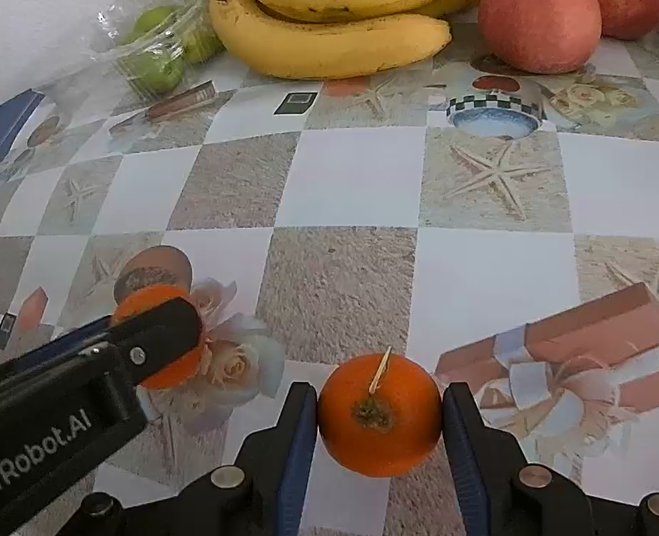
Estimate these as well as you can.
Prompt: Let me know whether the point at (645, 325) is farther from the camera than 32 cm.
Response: no

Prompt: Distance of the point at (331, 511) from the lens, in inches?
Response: 5.4 in or so.

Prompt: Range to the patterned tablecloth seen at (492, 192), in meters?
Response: 0.182 m from the camera.

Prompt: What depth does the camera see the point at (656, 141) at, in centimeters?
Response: Maybe 17.1 cm.

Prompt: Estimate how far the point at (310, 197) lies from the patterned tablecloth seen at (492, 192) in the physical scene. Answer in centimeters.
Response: approx 8.4 cm

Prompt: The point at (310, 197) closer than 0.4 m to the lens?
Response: yes

